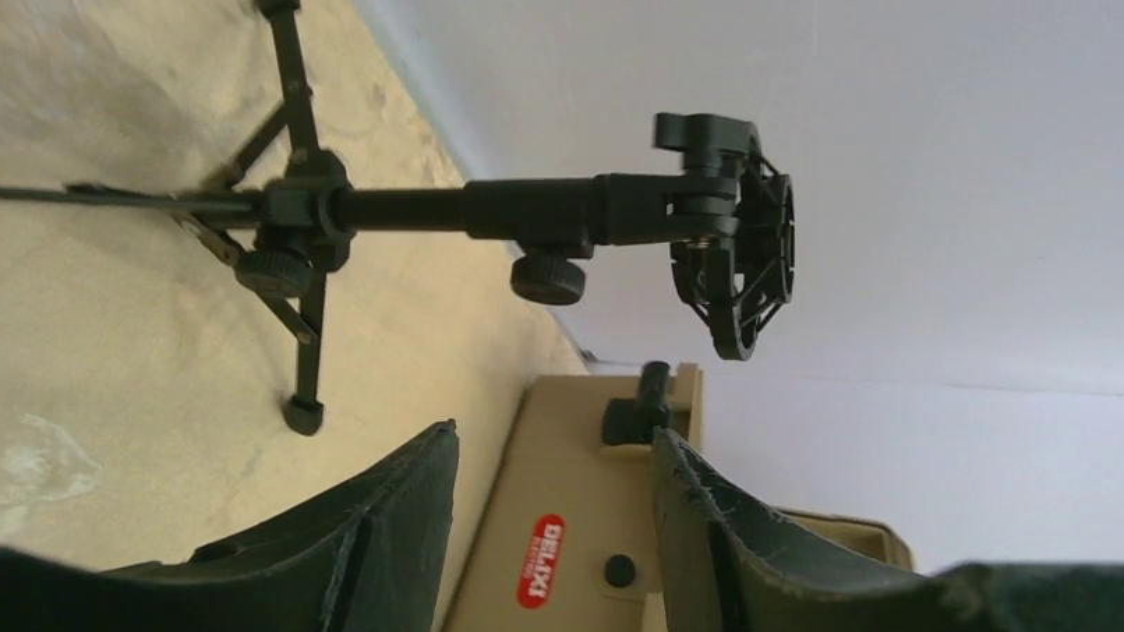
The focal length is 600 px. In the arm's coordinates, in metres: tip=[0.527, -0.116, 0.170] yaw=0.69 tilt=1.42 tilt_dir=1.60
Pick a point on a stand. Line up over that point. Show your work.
Stand: at (718, 209)
Spot straight below the gripper: (70, 421)
Error right in the picture ≈ 0.023 m
Error up in the picture ≈ 0.061 m
Picture right, in the arm's axes = (cos(yaw), sin(yaw)) = (cos(0.69), sin(0.69)) = (0.771, 0.637)
Picture up, in the arm's axes = (-sin(yaw), cos(yaw)) = (-0.637, 0.771)
Move = error right * picture right + error up * picture up = 0.023 * (0.771, 0.637) + 0.061 * (-0.637, 0.771) = (-0.021, 0.062) m
New position = tip + move = (0.527, -0.116) + (-0.021, 0.062) = (0.506, -0.054) m
Distance to move = sqrt((-0.021)^2 + 0.062^2) = 0.065 m
Lined up before moving (within 0.02 m)? 0.065 >= 0.02, so no
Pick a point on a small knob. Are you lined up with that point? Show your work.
Small knob: at (545, 278)
Spot straight below the gripper: (70, 421)
Error right in the picture ≈ 0.021 m
Error up in the picture ≈ 0.043 m
Picture right, in the arm's axes = (cos(yaw), sin(yaw)) = (cos(0.69), sin(0.69)) = (0.771, 0.637)
Picture up, in the arm's axes = (-sin(yaw), cos(yaw)) = (-0.637, 0.771)
Move = error right * picture right + error up * picture up = 0.021 * (0.771, 0.637) + 0.043 * (-0.637, 0.771) = (-0.011, 0.047) m
New position = tip + move = (0.527, -0.116) + (-0.011, 0.047) = (0.516, -0.069) m
Distance to move = sqrt((-0.011)^2 + 0.047^2) = 0.048 m
Lined up (within 0.02 m)? 0.048 >= 0.02, so no
